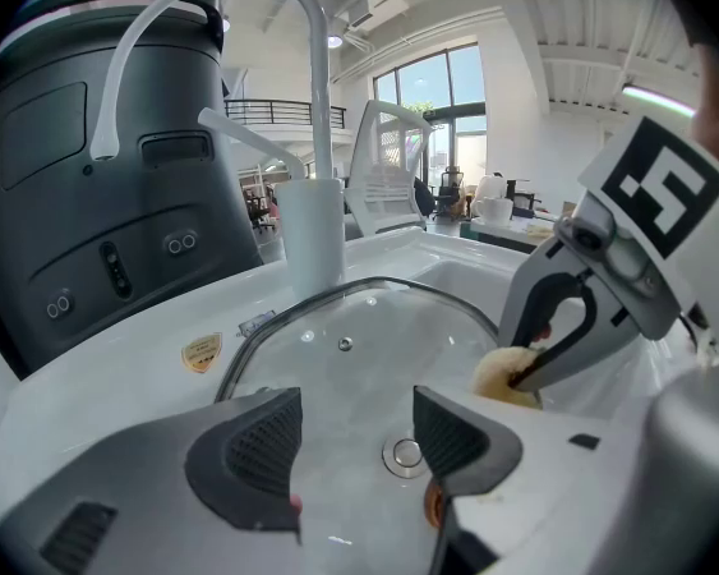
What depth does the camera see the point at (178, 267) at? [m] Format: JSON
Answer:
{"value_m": 0.251}
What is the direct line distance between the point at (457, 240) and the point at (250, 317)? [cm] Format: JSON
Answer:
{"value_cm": 33.3}
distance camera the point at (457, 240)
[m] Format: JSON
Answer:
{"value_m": 0.314}
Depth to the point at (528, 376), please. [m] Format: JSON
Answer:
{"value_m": 0.108}
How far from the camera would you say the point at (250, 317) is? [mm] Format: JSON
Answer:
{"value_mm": 169}
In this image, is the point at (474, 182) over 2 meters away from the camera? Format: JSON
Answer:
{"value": true}
